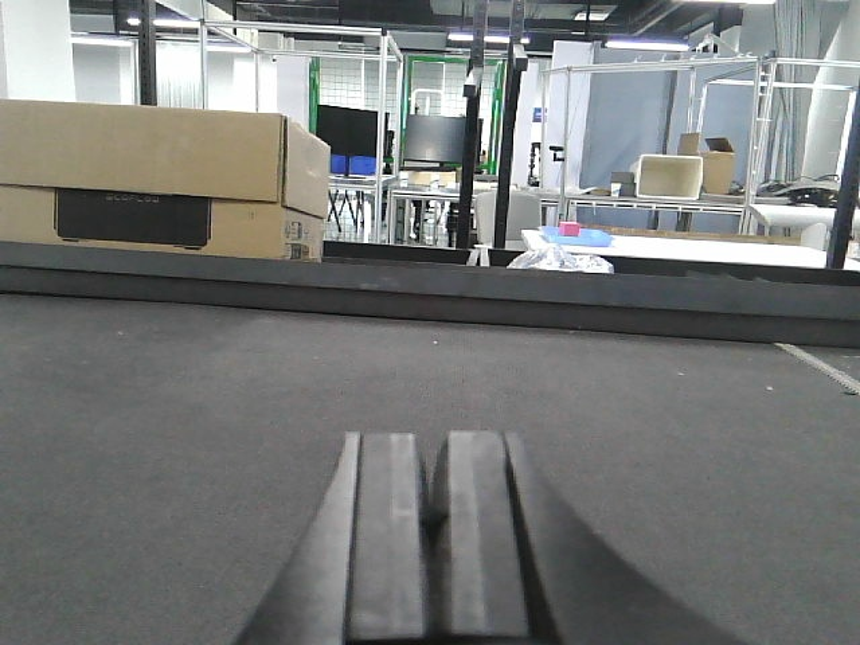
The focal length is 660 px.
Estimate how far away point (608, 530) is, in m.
0.454
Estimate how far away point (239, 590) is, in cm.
37.4
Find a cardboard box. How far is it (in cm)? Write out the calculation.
Location: (136, 148)
Edges: (160, 193), (168, 107)
Size in pixels = √((168 − 160)² + (193 − 107)²) = 86 px
True size ≈ 12.4 cm
Depth = focal length × true size ÷ size in pixels = 660 × 12.4 ÷ 86 = 95.2 cm
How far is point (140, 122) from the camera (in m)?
0.970
